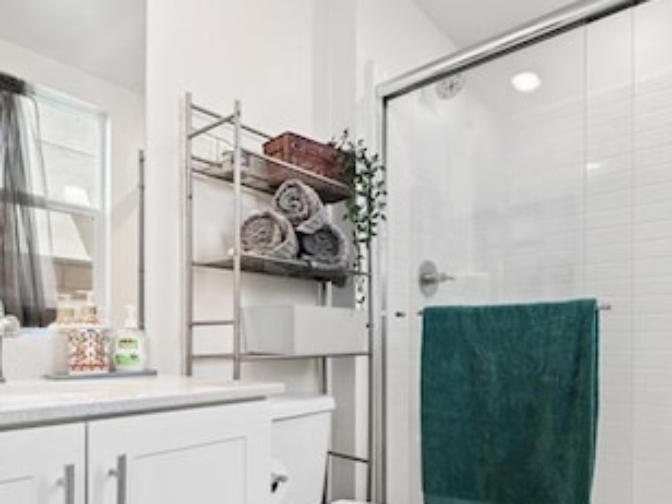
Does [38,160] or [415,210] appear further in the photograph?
[415,210]

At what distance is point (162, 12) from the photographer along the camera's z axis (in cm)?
166

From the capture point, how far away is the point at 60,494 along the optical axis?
71 centimetres

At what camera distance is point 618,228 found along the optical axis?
5.75ft

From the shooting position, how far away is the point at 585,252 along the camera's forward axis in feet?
5.31

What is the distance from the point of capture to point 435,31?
8.42 feet

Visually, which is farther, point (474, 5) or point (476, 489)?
point (474, 5)

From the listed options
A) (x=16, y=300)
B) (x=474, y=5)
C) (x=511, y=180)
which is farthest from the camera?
(x=474, y=5)

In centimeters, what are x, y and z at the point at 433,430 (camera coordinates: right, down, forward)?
(32, 59, 162)

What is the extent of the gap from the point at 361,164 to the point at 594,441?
1.19m

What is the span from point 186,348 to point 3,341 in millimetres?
449

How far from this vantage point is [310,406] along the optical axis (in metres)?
1.49

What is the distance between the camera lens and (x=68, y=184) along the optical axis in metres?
1.39

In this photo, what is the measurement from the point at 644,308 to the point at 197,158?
1.71 meters

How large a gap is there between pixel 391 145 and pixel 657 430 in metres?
1.50

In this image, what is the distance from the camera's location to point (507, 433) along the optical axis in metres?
1.48

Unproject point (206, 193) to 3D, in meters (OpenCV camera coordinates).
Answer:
(-0.39, -0.16, 1.69)

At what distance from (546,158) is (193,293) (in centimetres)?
120

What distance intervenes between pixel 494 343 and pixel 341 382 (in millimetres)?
612

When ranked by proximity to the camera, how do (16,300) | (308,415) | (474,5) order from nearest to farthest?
(16,300) < (308,415) < (474,5)

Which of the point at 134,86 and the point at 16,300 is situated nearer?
the point at 16,300

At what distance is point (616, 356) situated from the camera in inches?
66.9

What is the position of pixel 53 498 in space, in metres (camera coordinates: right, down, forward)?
(-0.39, 0.34, 0.71)
